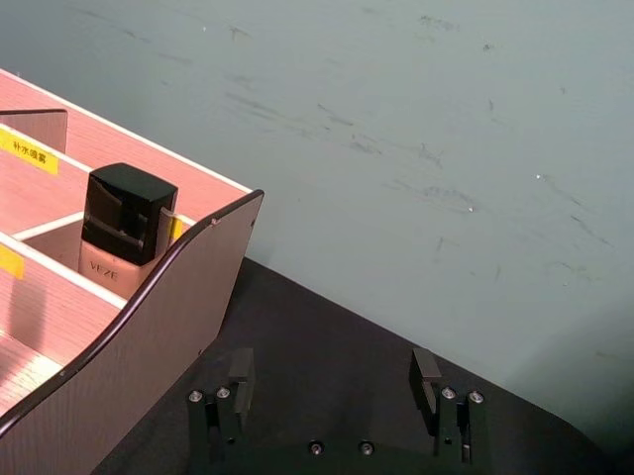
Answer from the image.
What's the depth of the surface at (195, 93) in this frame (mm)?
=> 416 mm
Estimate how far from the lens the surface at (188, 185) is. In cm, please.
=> 27.8 cm
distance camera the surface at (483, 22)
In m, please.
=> 0.319 m
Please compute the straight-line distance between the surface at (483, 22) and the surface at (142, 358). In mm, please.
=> 353 mm
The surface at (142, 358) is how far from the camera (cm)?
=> 20.4 cm
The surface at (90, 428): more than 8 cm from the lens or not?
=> yes
